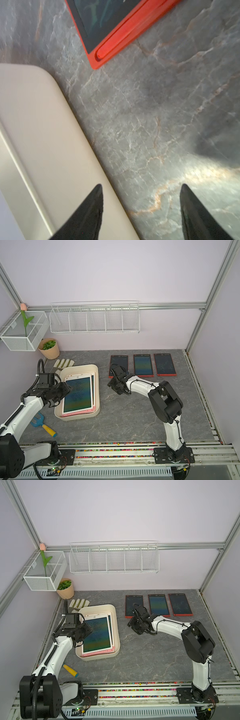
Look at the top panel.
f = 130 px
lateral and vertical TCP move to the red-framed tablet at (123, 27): 0.6 inches to the left, then 3.9 inches up
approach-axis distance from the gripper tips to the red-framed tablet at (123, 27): 2.7 inches
